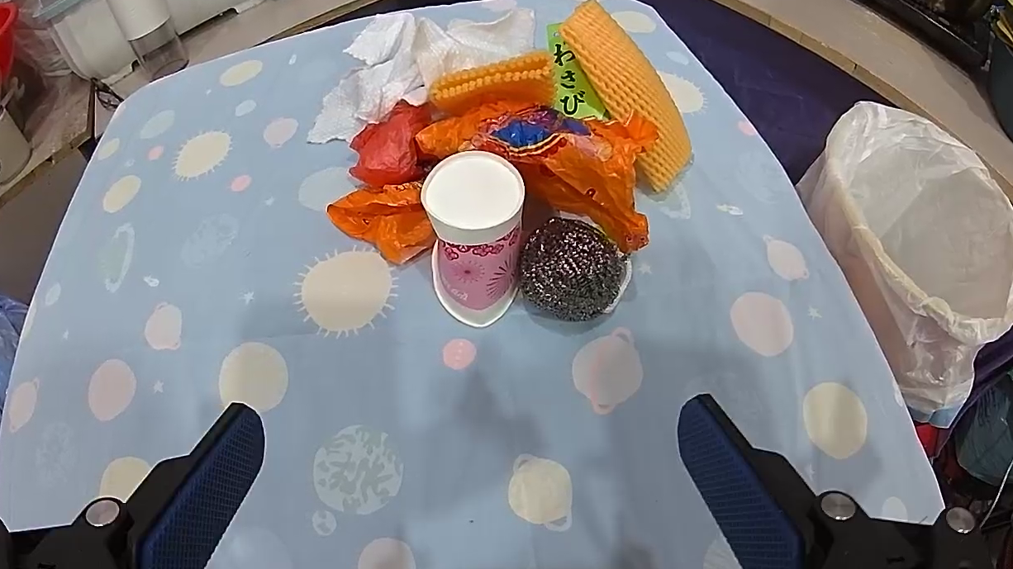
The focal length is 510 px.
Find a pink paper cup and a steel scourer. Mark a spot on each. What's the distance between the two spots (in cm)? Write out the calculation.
Pink paper cup: pixel (474, 234), depth ≈ 24.5 cm
Steel scourer: pixel (571, 269), depth ≈ 26.7 cm
Difference across the image ≈ 5.5 cm
Depth difference = 26.7 - 24.5 = 2.2 cm
Straight-line distance = √(difference across the image² + depth difference²) = √(5.5² + 2.2²) = 5.9 cm
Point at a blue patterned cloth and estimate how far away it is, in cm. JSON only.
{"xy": [383, 461], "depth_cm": 25.5}
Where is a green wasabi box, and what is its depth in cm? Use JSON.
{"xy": [571, 73], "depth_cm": 33.9}
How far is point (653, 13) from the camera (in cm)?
53.2
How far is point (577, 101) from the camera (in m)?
0.334
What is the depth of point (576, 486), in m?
0.239
